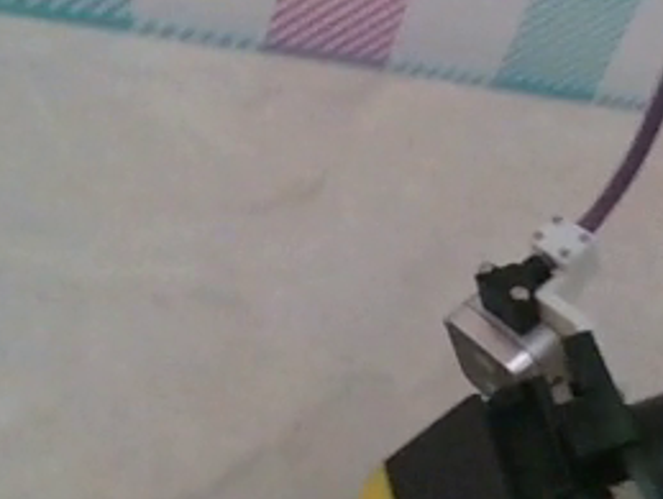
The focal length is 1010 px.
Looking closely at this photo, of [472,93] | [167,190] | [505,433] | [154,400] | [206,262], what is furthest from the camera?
[472,93]

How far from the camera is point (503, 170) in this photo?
0.64 meters

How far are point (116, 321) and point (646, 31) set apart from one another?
19.35 inches

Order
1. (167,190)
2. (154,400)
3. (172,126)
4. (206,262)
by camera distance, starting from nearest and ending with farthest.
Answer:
(154,400)
(206,262)
(167,190)
(172,126)

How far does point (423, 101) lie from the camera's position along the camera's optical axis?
0.68 metres

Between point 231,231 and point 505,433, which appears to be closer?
point 505,433

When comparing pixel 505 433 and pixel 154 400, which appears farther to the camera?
pixel 154 400

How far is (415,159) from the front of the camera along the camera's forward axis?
62.0cm

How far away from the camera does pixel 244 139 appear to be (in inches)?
22.95

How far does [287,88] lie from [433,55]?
138 mm

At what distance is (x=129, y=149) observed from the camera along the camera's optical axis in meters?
0.55

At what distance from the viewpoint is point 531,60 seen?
0.75 metres

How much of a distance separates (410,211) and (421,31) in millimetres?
184

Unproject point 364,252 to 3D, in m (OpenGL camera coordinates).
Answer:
(0.019, -0.002, -0.539)

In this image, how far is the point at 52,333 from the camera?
43.6cm

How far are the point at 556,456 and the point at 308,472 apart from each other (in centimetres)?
16.1

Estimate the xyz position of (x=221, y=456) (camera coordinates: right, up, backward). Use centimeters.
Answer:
(-4.5, -8.5, -41.2)

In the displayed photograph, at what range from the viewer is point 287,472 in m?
0.41

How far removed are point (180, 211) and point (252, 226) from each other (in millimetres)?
37

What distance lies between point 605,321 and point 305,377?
7.60 inches

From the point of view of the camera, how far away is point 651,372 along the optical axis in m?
0.53

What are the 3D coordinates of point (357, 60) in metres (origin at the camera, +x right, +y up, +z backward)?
(0.020, 0.128, -0.716)

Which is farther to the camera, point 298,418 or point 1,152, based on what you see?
point 1,152
